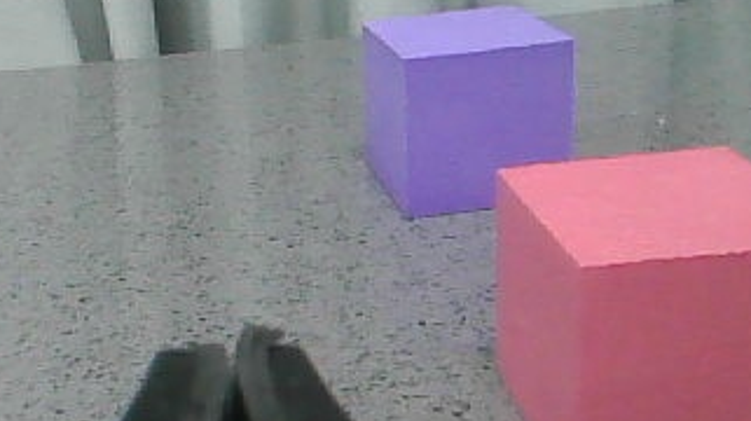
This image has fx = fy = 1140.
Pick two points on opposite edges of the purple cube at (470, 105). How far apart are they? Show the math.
True size ~ 7.5 cm
Endpoints: (461, 13), (480, 206)
Size in pixels = sqrt((480 - 461)**2 + (206 - 13)**2) = 194 px
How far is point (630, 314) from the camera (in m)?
0.239
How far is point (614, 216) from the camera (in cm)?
25.7
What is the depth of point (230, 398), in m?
0.111
